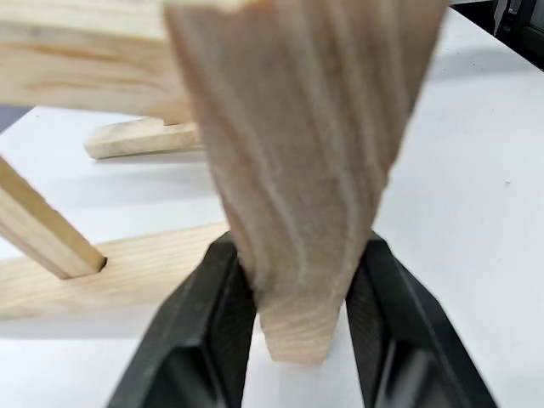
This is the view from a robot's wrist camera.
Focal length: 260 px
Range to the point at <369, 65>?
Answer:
0.039 m
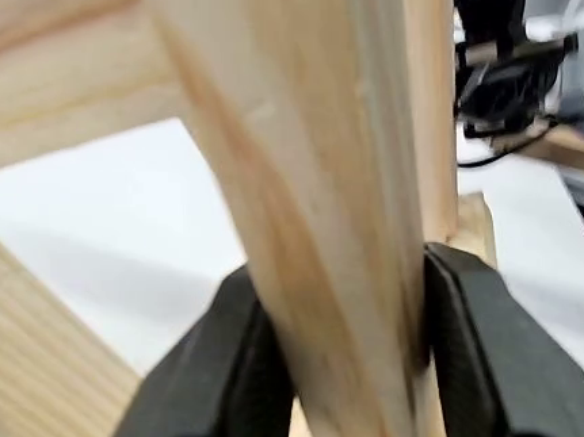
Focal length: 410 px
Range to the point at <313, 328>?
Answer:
0.066 m
